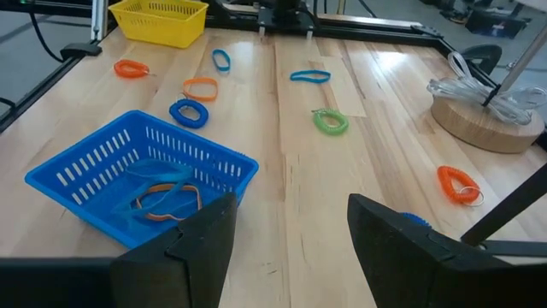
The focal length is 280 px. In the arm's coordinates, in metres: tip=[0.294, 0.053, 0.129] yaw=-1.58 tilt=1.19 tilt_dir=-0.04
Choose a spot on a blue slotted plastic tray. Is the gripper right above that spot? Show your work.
Blue slotted plastic tray: at (80, 178)
Spot straight below the gripper: below the image
Error right in the image ≈ -0.178 m
Error up in the image ≈ 0.103 m
Image right, in the arm's axes = (cos(yaw), sin(yaw)) = (cos(-1.58), sin(-1.58)) = (-0.009, -1.000)
Image up, in the arm's axes = (-sin(yaw), cos(yaw)) = (1.000, -0.009)
Move = error right × image right + error up × image up = -0.178 × (-0.009, -1.000) + 0.103 × (1.000, -0.009) = (0.105, 0.177) m
New position = tip + move = (0.294, 0.053) + (0.105, 0.177) = (0.399, 0.230) m
Distance to move = √(0.105² + 0.177²) = 0.206 m
Lined up (within 0.02 m)? 0.206 ≥ 0.02, so no
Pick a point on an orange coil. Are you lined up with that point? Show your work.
Orange coil: at (447, 172)
Spot straight below the gripper: below the image
Error right in the image ≈ 0.215 m
Error up in the image ≈ 0.168 m
Image right, in the arm's axes = (cos(yaw), sin(yaw)) = (cos(-1.58), sin(-1.58)) = (-0.009, -1.000)
Image up, in the arm's axes = (-sin(yaw), cos(yaw)) = (1.000, -0.009)
Move = error right × image right + error up × image up = 0.215 × (-0.009, -1.000) + 0.168 × (1.000, -0.009) = (0.166, -0.217) m
New position = tip + move = (0.294, 0.053) + (0.166, -0.217) = (0.460, -0.164) m
Distance to move = √(0.166² + (-0.217)²) = 0.273 m
Lined up (within 0.02 m)? 0.273 ≥ 0.02, so no
